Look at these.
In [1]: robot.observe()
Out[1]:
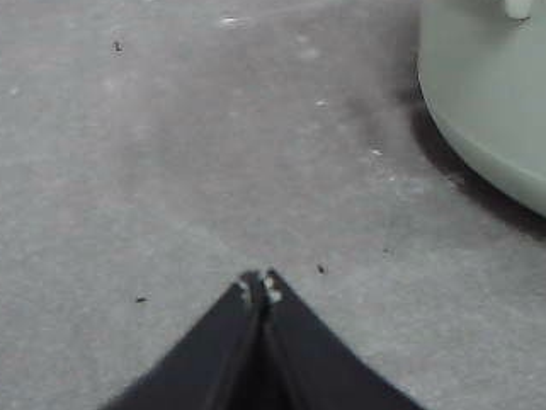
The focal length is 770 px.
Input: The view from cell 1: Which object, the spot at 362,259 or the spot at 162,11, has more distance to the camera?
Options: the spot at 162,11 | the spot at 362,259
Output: the spot at 162,11
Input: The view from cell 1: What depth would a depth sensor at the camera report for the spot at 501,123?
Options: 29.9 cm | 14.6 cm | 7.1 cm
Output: 29.9 cm
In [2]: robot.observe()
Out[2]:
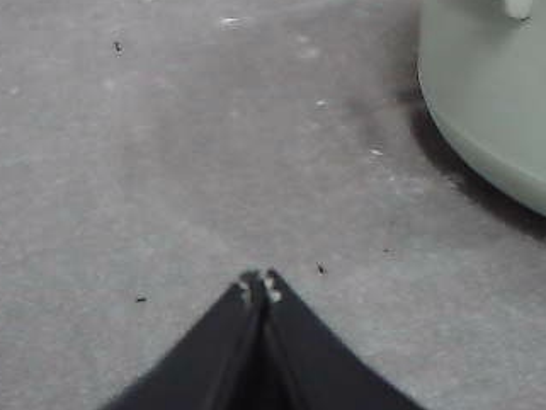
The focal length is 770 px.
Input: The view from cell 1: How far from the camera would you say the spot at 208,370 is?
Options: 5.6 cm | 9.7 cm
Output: 9.7 cm
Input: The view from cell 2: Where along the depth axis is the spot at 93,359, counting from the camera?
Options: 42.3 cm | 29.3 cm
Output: 29.3 cm
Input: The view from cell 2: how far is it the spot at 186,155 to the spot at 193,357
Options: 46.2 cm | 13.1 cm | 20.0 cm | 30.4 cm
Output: 30.4 cm
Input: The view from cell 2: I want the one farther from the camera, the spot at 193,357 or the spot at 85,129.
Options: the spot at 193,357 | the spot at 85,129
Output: the spot at 85,129
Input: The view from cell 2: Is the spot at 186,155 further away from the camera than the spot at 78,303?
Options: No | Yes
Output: Yes
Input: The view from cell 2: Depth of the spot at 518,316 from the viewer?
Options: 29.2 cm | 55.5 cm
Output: 29.2 cm
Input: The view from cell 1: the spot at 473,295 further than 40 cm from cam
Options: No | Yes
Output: No
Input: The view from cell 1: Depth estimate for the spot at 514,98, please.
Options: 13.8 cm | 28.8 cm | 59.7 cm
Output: 28.8 cm
